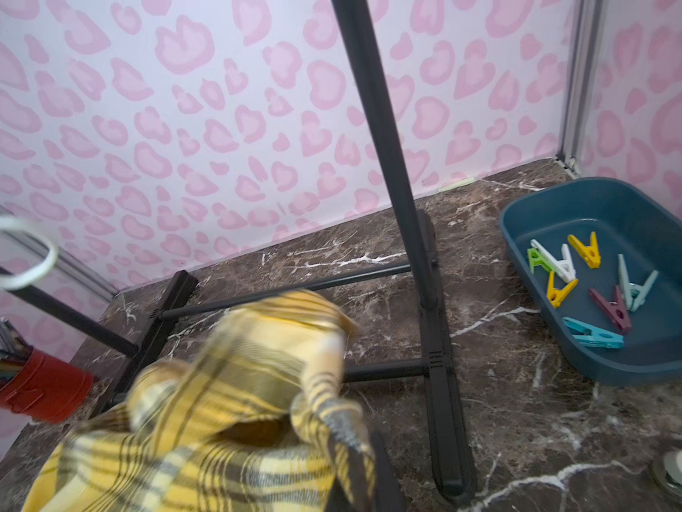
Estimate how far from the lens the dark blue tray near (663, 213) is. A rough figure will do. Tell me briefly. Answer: It's roughly 30 cm from the lens.
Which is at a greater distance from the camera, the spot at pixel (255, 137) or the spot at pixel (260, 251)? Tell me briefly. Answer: The spot at pixel (260, 251) is deeper.
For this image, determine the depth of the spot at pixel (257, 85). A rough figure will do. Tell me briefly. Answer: About 51 cm from the camera.
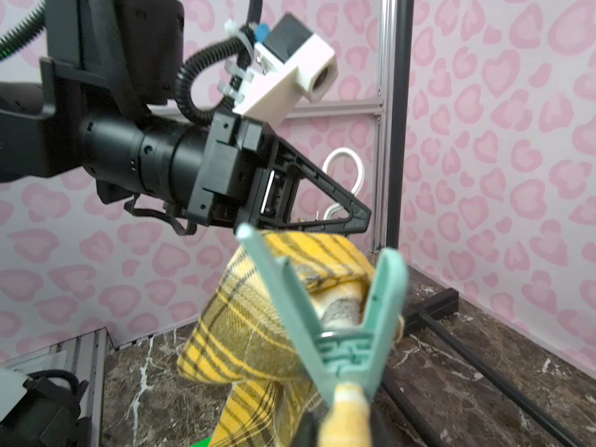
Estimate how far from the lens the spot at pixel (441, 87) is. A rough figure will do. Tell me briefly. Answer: It's roughly 65 cm from the lens.
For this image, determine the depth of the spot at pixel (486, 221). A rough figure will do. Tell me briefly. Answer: About 61 cm from the camera.
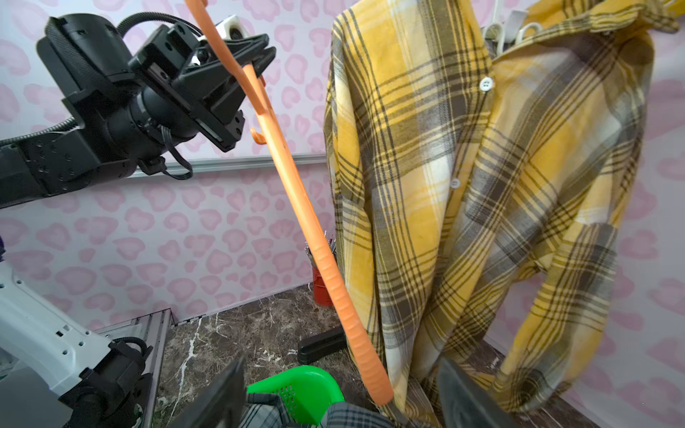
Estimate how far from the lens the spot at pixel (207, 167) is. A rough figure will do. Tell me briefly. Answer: It's roughly 63 cm from the lens.
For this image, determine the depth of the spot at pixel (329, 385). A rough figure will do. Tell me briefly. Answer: About 40 cm from the camera.
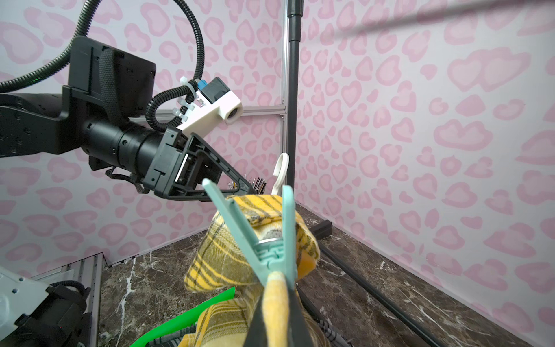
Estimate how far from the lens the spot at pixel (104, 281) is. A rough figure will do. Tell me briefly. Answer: It's roughly 52 cm from the lens.
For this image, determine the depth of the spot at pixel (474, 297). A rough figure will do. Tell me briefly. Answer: About 49 cm from the camera.
